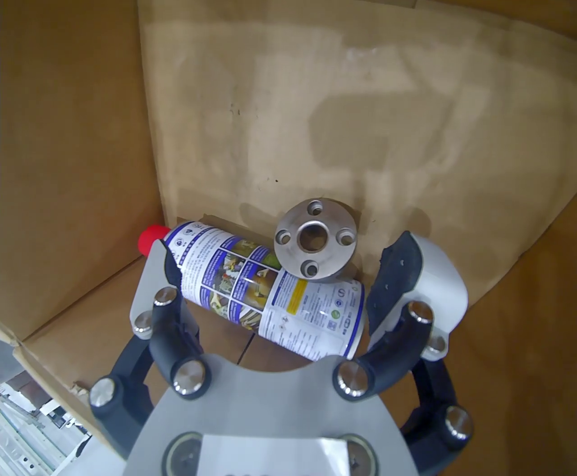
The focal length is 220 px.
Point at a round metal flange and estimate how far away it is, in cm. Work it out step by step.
Pixel: (315, 237)
Edge pixels: (306, 279), (326, 199)
Size in pixels = sqrt((326 - 306)^2 + (279 - 199)^2) = 82 px
Physical size ≈ 5.5 cm
Depth = focal length * physical size / size in pixels = 220 * 5.5 / 82 = 14.8 cm
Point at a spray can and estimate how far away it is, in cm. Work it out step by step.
Pixel: (233, 276)
Edge pixels: (236, 323), (265, 247)
Size in pixels = sqrt((265 - 236)^2 + (323 - 247)^2) = 81 px
Physical size ≈ 5.8 cm
Depth = focal length * physical size / size in pixels = 220 * 5.8 / 81 = 15.8 cm
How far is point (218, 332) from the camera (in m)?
0.172
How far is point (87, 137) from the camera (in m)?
0.141
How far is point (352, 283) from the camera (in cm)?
15.0
